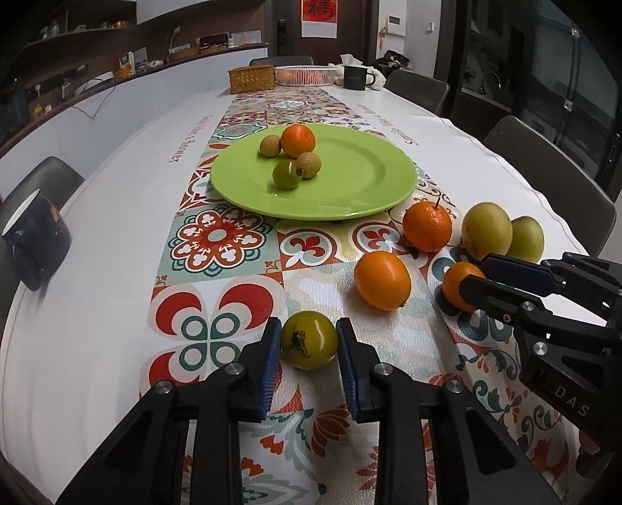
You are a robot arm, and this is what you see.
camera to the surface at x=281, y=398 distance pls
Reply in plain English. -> The surface at x=281, y=398 is at a depth of 0.110 m.
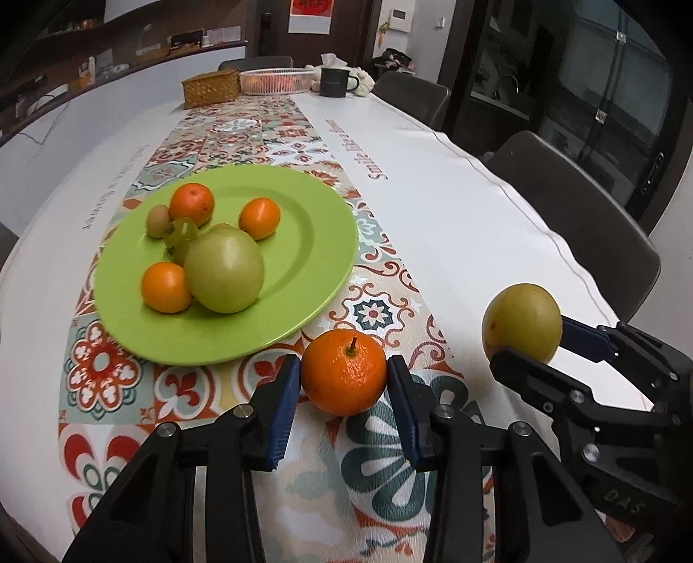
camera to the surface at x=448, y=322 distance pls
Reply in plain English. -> The surface at x=448, y=322 is at a depth of 0.182 m.
